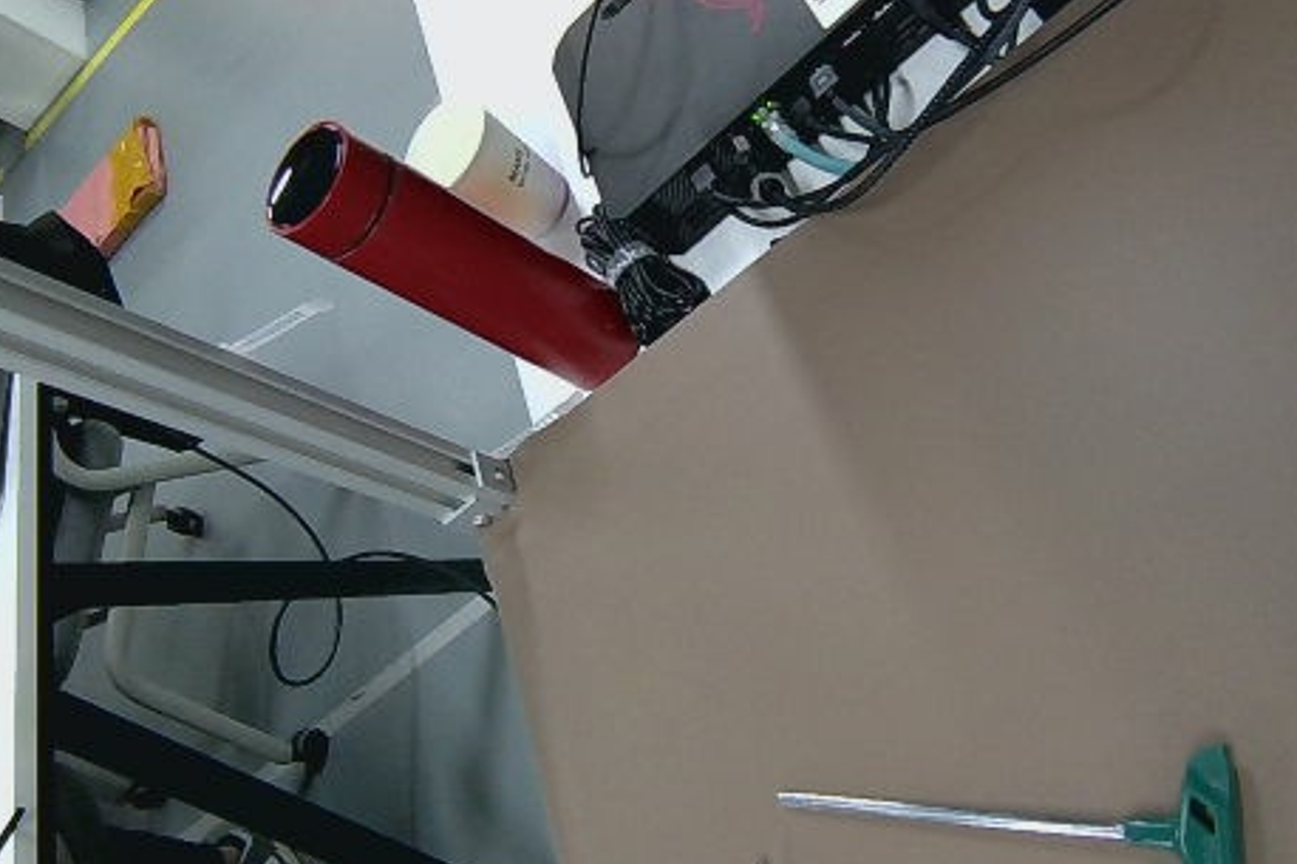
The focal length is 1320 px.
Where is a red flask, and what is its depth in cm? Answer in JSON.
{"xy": [448, 245], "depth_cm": 69.4}
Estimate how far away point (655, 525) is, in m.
0.65
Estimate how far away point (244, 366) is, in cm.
60.2
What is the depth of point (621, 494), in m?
0.67
